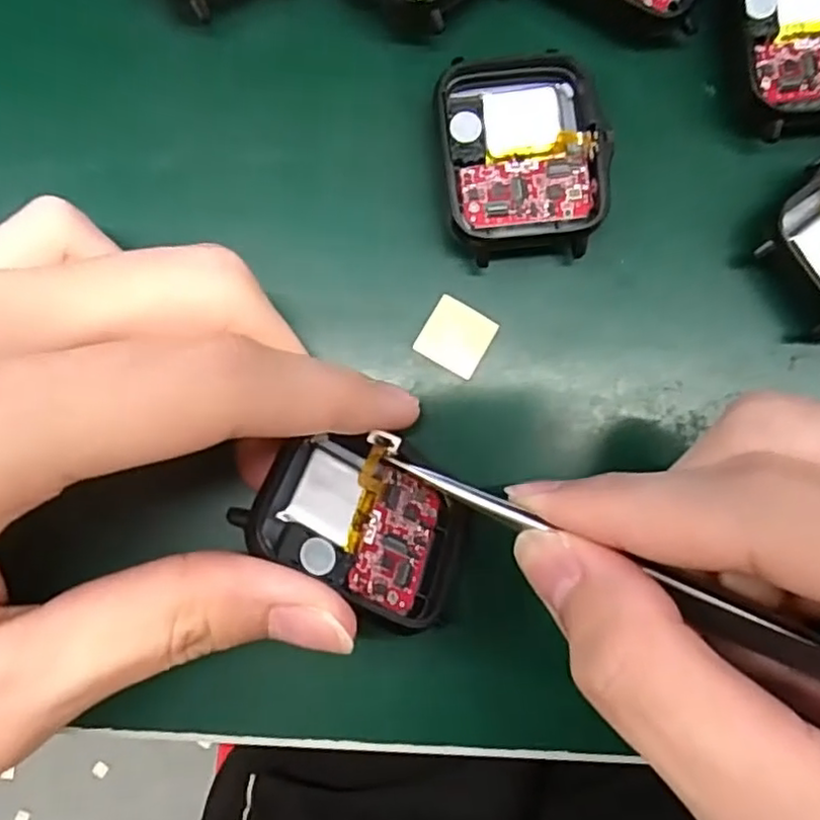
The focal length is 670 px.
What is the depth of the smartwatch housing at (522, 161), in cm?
15.8
